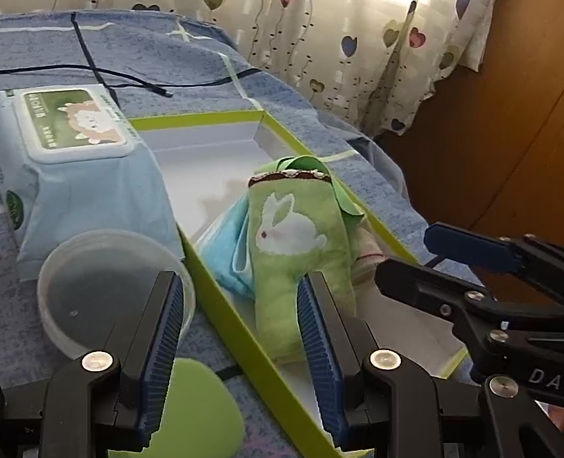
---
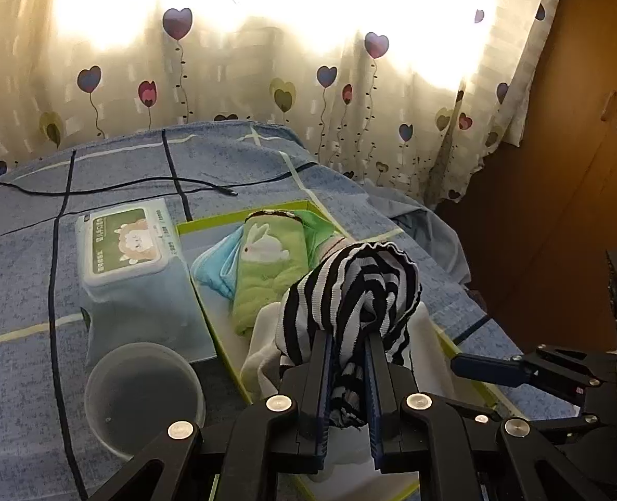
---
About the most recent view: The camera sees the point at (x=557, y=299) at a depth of 73.6 centimetres.
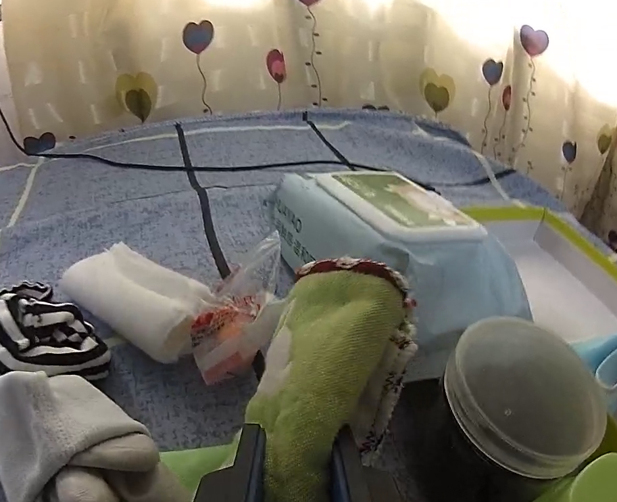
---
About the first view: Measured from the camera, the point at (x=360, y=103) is 96.5 centimetres away.
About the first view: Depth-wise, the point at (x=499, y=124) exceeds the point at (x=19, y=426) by 83.2 centimetres.
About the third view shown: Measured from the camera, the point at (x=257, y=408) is 11.4 centimetres away.
